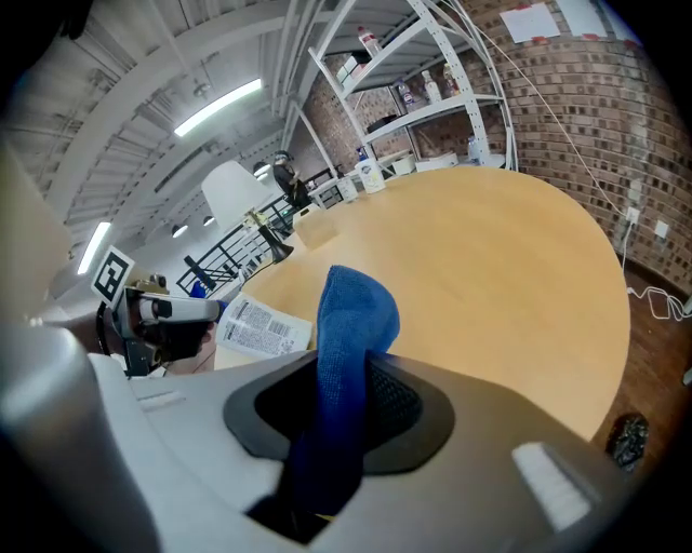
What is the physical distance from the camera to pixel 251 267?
2.60m

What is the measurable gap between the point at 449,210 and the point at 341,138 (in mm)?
2833

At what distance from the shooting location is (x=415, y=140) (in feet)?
4.20

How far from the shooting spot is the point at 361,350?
0.286ft

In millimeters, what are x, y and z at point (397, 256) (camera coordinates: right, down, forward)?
(94, -27, 274)

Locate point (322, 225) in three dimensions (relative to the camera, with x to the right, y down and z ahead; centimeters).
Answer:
(-6.8, -15.7, 53.5)

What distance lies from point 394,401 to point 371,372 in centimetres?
2.0

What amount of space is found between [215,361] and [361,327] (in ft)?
1.31

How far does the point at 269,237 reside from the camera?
1.776ft

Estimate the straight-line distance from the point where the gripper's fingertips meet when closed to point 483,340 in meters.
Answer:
0.14

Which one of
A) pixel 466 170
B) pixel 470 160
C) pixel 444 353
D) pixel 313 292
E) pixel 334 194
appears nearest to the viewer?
pixel 444 353

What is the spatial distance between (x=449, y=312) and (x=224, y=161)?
5.03 metres

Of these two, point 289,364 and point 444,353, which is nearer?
point 289,364

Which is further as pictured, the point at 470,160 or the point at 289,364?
the point at 470,160

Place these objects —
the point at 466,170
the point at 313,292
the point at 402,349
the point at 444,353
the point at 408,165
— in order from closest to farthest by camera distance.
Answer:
the point at 444,353 < the point at 402,349 < the point at 313,292 < the point at 466,170 < the point at 408,165

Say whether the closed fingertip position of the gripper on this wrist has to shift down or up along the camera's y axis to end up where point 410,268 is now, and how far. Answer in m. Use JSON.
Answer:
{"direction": "up", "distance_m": 0.058}

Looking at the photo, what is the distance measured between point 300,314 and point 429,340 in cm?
21.3

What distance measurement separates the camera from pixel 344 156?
2.52 m

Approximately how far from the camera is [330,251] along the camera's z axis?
0.42 metres

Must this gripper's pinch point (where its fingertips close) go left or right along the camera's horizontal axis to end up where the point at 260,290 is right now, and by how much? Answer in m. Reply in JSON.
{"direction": "left", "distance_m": 0.241}

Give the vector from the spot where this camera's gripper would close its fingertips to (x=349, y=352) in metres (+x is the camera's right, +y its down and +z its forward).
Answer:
(0.011, -0.009, -0.023)

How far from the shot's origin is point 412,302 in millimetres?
194

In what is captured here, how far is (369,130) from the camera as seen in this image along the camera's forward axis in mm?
1062

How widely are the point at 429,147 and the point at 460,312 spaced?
1781 mm

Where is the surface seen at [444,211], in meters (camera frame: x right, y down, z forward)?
(0.218, -0.130, 0.306)

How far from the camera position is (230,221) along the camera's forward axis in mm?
406
